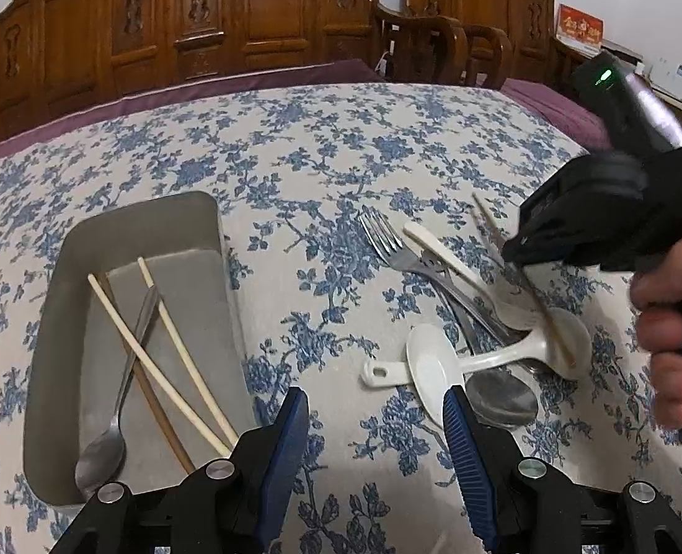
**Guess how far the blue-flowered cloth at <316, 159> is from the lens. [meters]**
0.409

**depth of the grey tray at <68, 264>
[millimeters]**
223

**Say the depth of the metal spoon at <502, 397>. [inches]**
8.0

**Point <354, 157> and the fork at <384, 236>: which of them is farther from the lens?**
point <354, 157>

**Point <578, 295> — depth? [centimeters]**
27.5

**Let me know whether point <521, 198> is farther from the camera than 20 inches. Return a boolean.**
false

